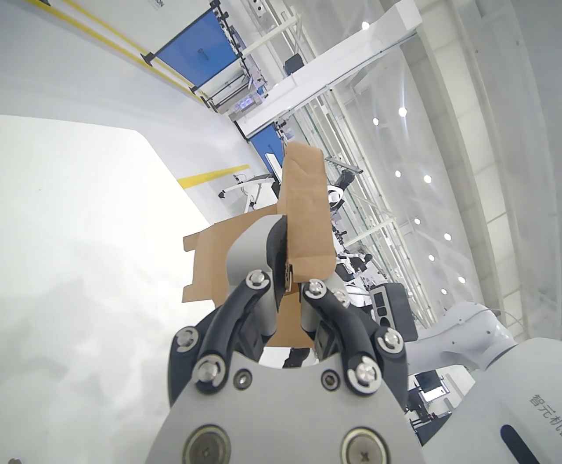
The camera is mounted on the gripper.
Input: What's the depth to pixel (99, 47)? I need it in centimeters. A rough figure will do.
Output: 167 cm.
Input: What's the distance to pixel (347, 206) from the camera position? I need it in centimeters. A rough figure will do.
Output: 615 cm.
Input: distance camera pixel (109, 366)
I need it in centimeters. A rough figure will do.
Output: 24 cm.
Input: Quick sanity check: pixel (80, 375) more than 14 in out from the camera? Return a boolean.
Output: False
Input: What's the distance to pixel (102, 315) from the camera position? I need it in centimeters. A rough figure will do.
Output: 27 cm.
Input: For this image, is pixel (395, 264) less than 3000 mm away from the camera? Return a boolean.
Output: False
